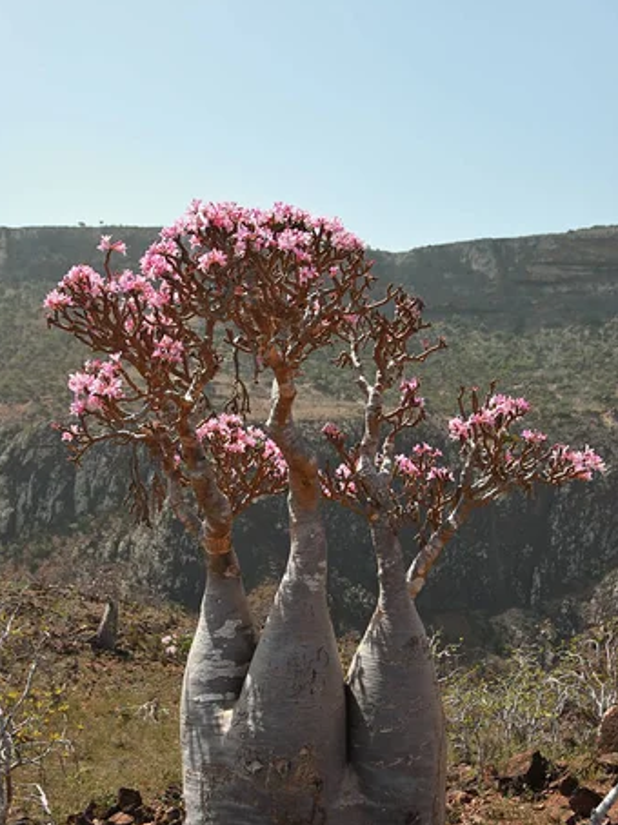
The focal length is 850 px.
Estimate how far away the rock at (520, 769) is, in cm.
582.0
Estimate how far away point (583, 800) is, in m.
5.15
